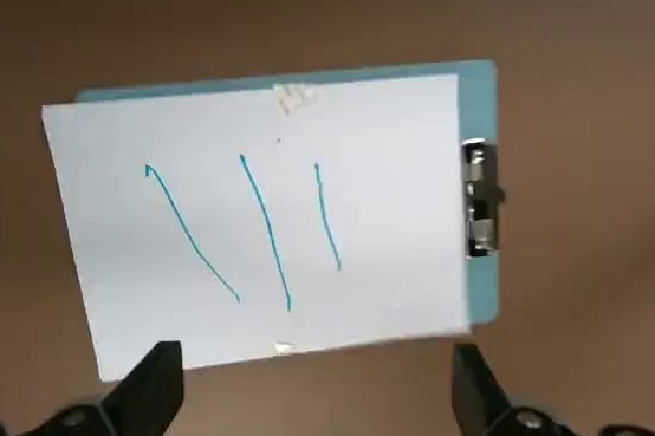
Operator: Give me the width of the clip located at (479, 199), please.
Robot: 3.3 centimetres
Operator: What's the physical length of the clip located at (479, 199)?
Robot: 9.8 centimetres
Operator: What distance is the clip located at (479, 199) from the camera at?
Robot: 37.7 centimetres
